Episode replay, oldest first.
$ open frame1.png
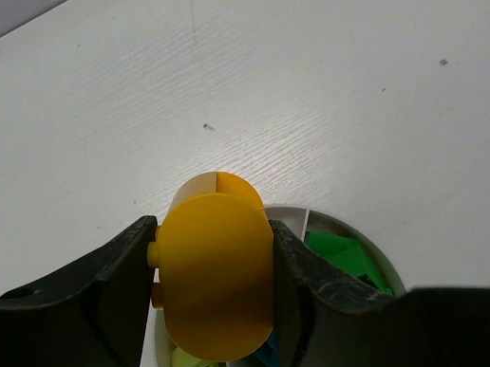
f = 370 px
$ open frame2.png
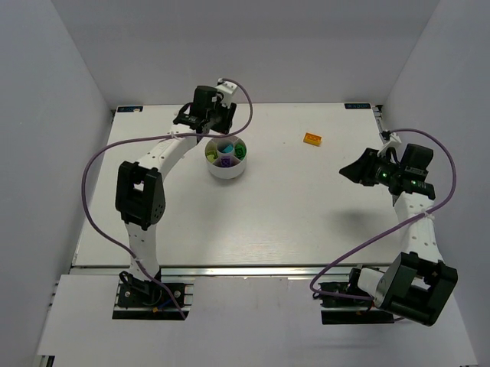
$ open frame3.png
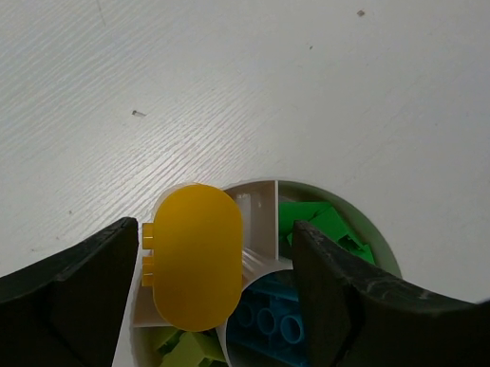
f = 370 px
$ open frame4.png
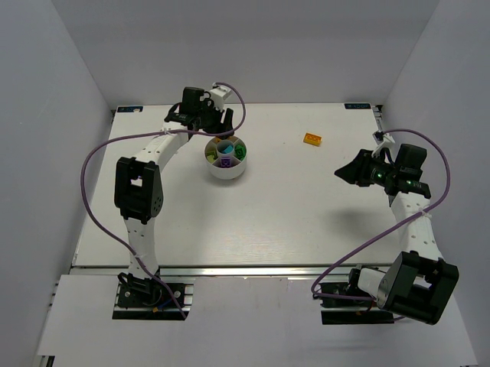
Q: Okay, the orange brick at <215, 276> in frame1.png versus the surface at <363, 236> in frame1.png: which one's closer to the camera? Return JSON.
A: {"answer": "orange brick at <215, 276> in frame1.png"}
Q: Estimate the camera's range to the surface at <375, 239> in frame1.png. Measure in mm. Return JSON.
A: {"answer_mm": 306}
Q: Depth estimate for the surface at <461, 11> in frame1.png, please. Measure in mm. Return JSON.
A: {"answer_mm": 325}
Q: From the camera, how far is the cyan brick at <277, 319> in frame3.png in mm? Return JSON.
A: {"answer_mm": 185}
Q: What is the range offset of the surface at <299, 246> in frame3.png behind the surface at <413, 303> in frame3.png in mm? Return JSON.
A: {"answer_mm": 62}
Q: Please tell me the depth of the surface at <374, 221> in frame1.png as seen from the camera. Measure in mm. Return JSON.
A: {"answer_mm": 308}
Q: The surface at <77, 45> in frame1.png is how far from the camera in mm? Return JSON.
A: {"answer_mm": 328}
